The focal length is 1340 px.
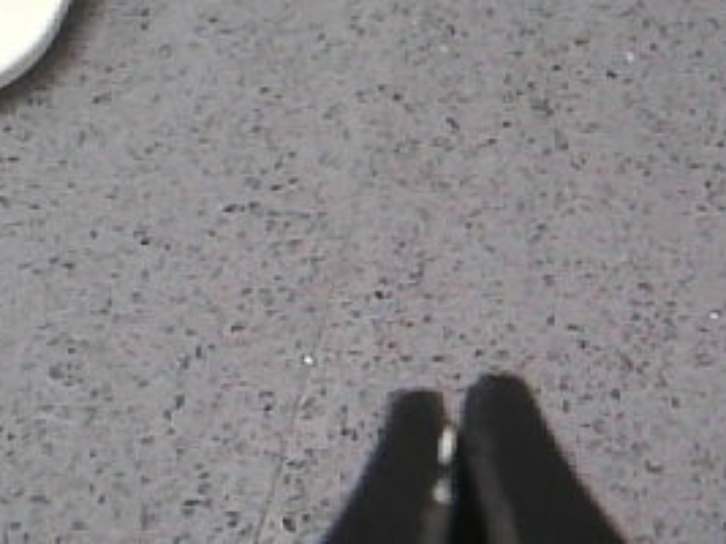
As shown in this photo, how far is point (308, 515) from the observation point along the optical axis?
304mm

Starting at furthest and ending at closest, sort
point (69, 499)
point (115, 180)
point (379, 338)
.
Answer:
point (115, 180)
point (379, 338)
point (69, 499)

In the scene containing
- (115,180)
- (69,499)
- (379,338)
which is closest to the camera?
(69,499)

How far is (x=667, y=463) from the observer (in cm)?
31.0

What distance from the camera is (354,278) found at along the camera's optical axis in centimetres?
33.4

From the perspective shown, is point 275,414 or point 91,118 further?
point 91,118

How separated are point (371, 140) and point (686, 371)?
0.101 metres

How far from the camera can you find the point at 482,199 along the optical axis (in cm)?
34.6

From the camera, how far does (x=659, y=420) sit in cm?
31.6

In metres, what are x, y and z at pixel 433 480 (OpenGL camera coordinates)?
(0.005, -0.015, -0.096)

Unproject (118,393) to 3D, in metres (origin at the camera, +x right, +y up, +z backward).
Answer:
(-0.056, -0.027, -0.317)

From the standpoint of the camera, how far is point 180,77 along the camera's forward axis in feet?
1.196

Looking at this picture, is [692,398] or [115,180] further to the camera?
[115,180]

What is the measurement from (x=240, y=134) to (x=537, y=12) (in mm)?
95

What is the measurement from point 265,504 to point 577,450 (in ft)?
0.235

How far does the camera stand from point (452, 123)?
359mm

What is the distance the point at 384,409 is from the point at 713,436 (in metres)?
0.077

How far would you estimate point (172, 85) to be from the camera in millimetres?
364

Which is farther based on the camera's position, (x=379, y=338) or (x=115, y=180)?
(x=115, y=180)

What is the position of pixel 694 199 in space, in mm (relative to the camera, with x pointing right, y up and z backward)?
(87, 19, -348)

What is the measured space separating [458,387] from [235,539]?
6.1 centimetres

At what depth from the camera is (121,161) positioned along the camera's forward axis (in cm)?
35.0
